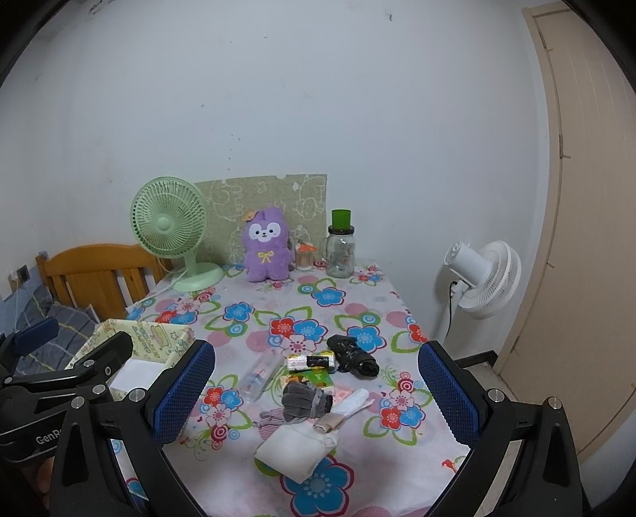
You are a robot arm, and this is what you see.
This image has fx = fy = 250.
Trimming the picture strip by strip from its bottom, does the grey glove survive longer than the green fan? no
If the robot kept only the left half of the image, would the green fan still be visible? yes
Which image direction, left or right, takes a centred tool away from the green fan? right
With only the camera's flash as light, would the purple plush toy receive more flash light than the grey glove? no
